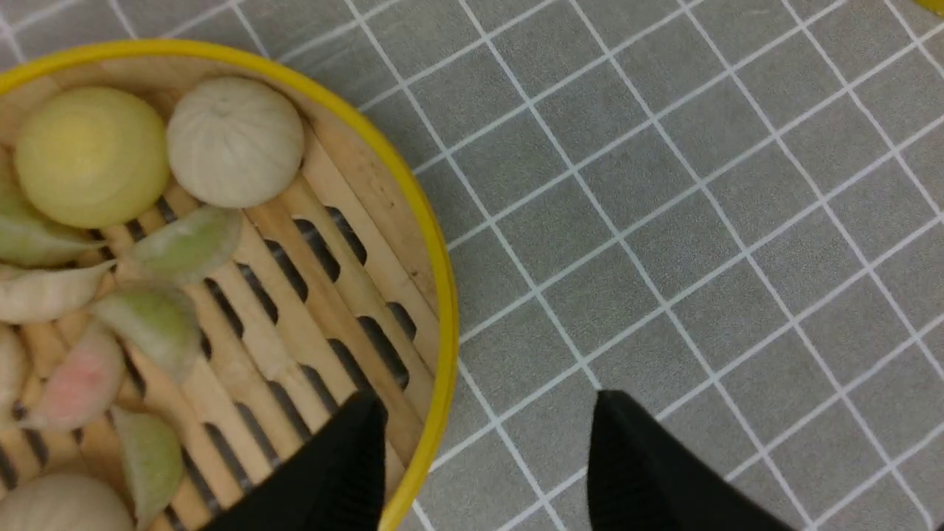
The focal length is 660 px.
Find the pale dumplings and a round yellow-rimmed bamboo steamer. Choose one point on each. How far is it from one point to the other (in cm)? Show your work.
Pale dumplings: pixel (184, 247), depth ≈ 25.9 cm
Round yellow-rimmed bamboo steamer: pixel (383, 214), depth ≈ 26.8 cm
Difference in the image plane ≈ 7.7 cm
Depth difference = 26.8 − 25.9 = 0.9 cm
Distance = √(difference in the image plane² + depth difference²) = √(7.7² + 0.9²) = 7.8 cm
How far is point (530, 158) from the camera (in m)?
0.30
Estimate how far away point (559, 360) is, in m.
0.29
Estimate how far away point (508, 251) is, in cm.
29.6
